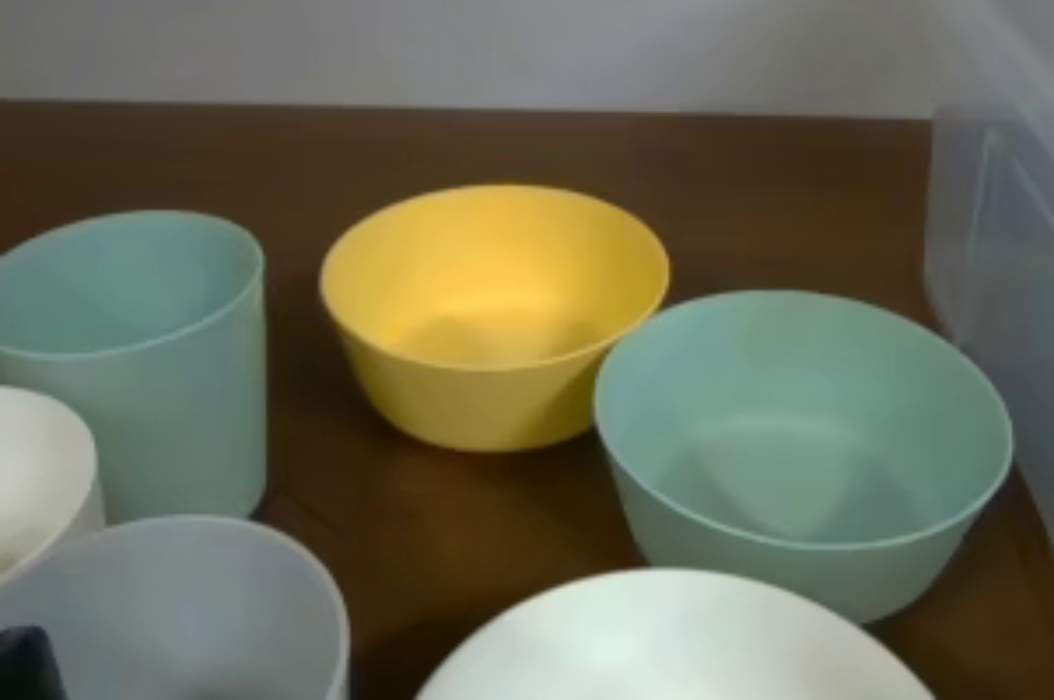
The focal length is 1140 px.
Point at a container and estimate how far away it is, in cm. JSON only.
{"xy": [807, 432], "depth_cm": 38.8}
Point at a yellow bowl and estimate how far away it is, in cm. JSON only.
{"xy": [488, 281], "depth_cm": 44.6}
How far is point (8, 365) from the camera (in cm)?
29.3
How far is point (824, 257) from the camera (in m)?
0.498
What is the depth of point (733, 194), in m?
0.546
